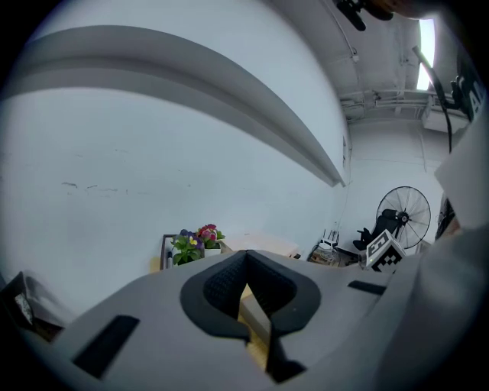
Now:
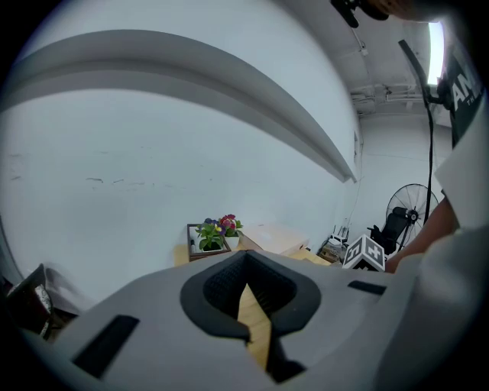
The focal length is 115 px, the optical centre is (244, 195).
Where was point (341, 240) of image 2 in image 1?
[332, 244]
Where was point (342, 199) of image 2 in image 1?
[331, 204]
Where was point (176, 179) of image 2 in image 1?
[151, 184]
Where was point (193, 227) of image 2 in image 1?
[169, 239]
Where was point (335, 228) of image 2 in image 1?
[325, 232]
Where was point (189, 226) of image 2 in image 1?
[165, 237]
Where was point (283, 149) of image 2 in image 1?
[270, 153]
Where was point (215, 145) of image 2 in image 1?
[194, 148]
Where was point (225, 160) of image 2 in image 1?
[205, 164]
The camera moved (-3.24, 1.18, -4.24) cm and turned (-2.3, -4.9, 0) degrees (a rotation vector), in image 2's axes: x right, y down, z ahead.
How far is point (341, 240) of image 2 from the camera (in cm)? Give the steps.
Match in image 1: (332, 244)
Lens distortion: too large to triangulate
Estimated depth ≈ 142.9 cm
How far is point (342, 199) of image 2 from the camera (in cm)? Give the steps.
Match in image 1: (331, 204)
Lens distortion: too large to triangulate
Estimated depth ≈ 172.3 cm
